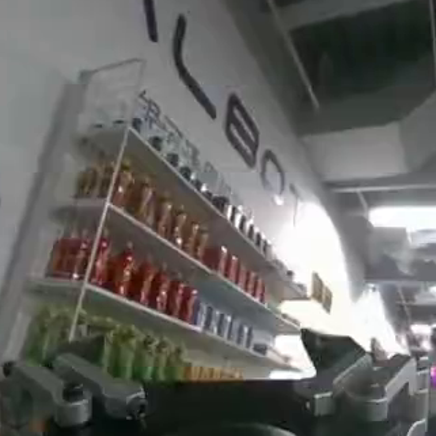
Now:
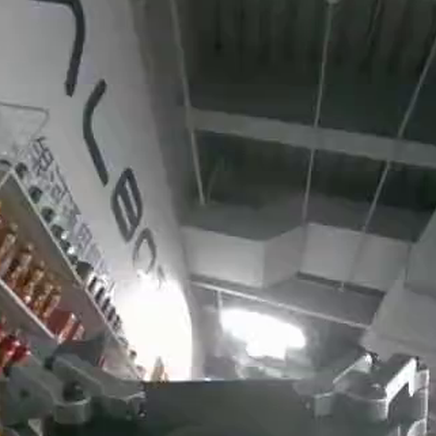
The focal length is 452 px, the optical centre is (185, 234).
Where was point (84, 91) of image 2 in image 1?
[167, 32]
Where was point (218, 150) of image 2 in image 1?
[317, 42]
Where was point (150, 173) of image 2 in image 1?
[254, 92]
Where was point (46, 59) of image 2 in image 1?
[122, 12]
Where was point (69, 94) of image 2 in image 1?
[154, 40]
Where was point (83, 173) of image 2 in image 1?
[190, 113]
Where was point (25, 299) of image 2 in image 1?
[177, 243]
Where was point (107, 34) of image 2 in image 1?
out of view
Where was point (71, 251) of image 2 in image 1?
[204, 189]
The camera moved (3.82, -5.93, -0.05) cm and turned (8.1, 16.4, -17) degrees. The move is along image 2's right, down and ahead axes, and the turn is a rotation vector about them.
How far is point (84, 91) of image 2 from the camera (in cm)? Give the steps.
Match in image 1: (167, 32)
Lens distortion: small
Without the rotation = (167, 32) rotated by (-8.1, -16.4, 17) degrees = (90, 83)
Disparity in y = 83 - 91 = -8 px, too small to triangulate
Estimated depth: about 274.4 cm
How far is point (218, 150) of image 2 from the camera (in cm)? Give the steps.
Match in image 1: (317, 42)
Lens distortion: small
Without the rotation = (317, 42) rotated by (-8.1, -16.4, 17) degrees = (219, 145)
Disparity in y = 145 - 150 = -5 px, too small to triangulate
Estimated depth: about 519.0 cm
